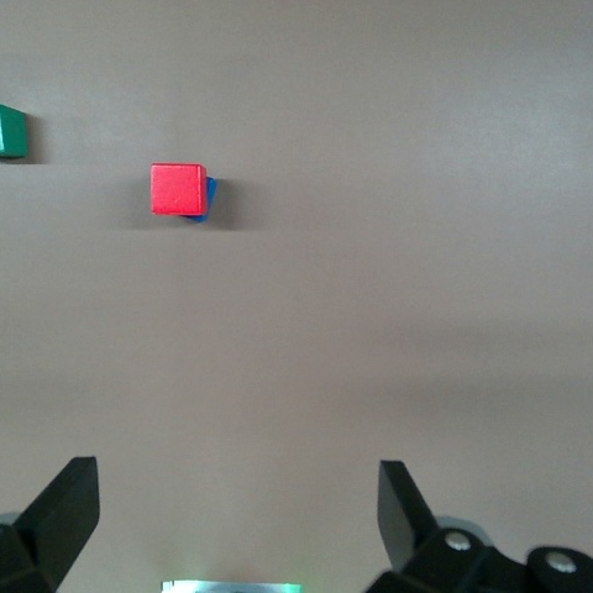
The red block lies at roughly 46.9cm from the camera.
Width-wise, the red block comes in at 5.4cm.
